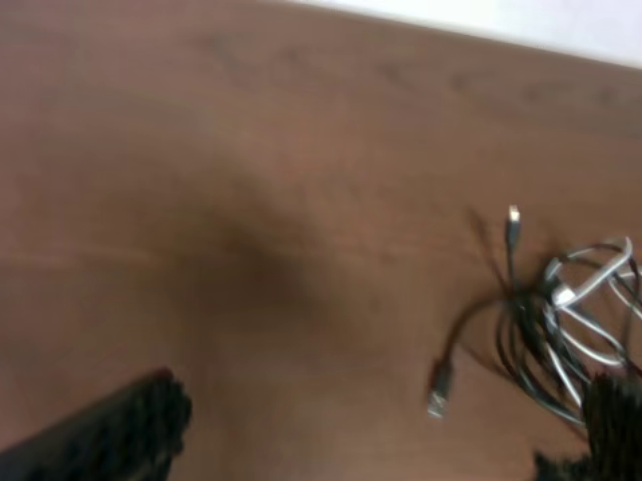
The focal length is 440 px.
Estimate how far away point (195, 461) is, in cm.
26.9
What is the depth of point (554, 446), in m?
0.346
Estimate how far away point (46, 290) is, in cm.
28.9
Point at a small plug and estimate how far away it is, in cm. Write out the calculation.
Location: (442, 374)
Edge pixels: (435, 417), (444, 362)
Size in the image = sqrt((444 - 435)^2 + (417 - 362)^2) = 56 px
Real size ≈ 4.3 cm
Distance from the camera = focal length * real size / size in the image = 440 * 4.3 / 56 = 33.8 cm
